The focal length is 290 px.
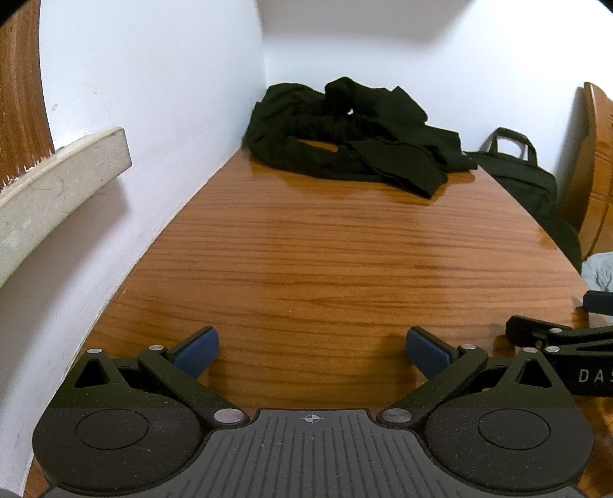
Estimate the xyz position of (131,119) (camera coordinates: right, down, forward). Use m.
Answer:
(-0.160, -0.126, 0.196)

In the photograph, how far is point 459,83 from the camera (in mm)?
533

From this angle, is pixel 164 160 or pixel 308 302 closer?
pixel 308 302

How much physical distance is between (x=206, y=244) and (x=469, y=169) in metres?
0.383

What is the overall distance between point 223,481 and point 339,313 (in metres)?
0.159

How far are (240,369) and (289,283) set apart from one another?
79mm

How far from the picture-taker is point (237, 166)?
397mm

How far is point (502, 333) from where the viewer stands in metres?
0.170

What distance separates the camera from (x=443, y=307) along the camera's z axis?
19.5 centimetres

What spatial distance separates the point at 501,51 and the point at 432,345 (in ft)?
2.534

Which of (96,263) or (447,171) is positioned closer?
(96,263)

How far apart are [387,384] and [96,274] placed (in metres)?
0.232

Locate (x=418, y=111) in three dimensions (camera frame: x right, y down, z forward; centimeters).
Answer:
(18.9, -26.4, 43.5)

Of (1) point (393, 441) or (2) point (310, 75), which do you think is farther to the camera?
(2) point (310, 75)

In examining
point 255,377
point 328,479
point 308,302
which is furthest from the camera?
point 308,302

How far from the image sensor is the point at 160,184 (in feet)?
0.869

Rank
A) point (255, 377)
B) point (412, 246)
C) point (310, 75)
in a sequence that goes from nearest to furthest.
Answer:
point (255, 377), point (412, 246), point (310, 75)

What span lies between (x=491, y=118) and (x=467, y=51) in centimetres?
18.7

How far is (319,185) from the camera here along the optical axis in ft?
1.124

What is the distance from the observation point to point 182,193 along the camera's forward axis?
1.024ft

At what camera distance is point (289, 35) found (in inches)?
19.23

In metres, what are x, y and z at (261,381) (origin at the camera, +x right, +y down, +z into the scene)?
(-0.029, 0.070, 0.156)

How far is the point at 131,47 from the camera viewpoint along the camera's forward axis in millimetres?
164
